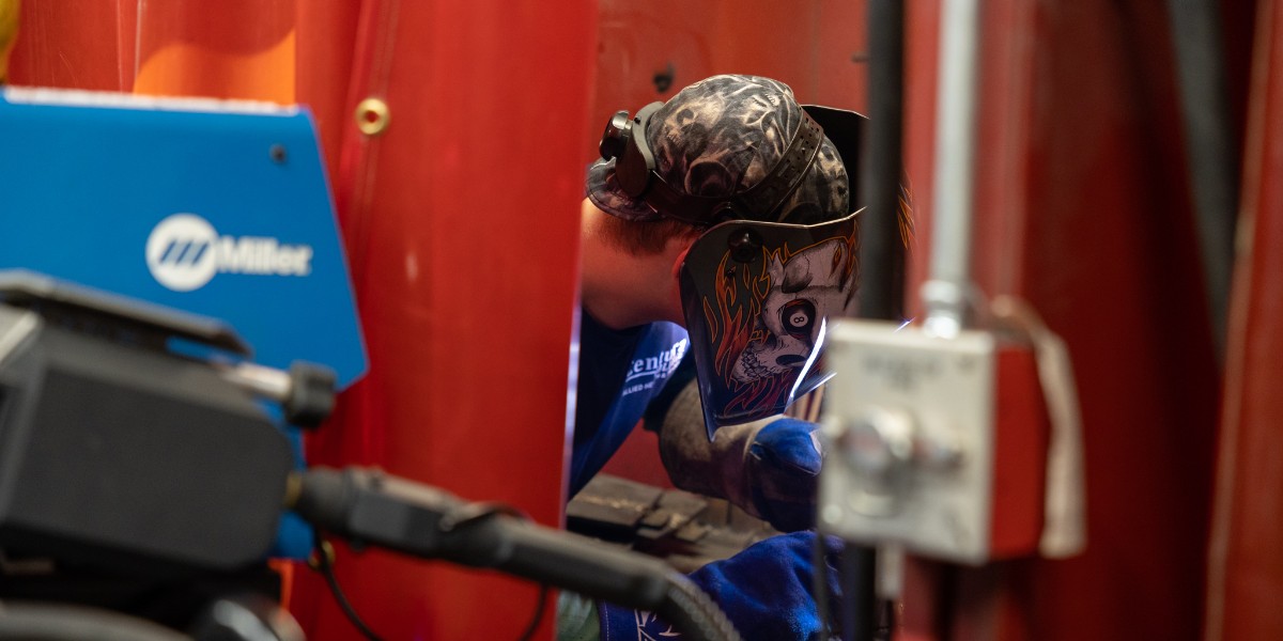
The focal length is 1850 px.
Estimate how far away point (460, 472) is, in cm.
115.9
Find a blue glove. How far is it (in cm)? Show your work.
Pixel: (785, 473)
Opposite edges: (784, 418), (785, 531)
Apparent size = sqrt((785 - 784)^2 + (531 - 418)^2) = 113 px
Actual size: about 11.5 cm
Depth = focal length * actual size / apparent size = 1850 * 11.5 / 113 = 188.3 cm
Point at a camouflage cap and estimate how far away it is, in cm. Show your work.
Pixel: (729, 150)
Opposite edges: (588, 168), (836, 150)
Apparent size = sqrt((836 - 588)^2 + (168 - 150)^2) = 249 px
Actual size: about 22.5 cm
Depth = focal length * actual size / apparent size = 1850 * 22.5 / 249 = 167.2 cm
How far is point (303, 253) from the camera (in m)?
1.071
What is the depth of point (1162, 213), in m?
0.961
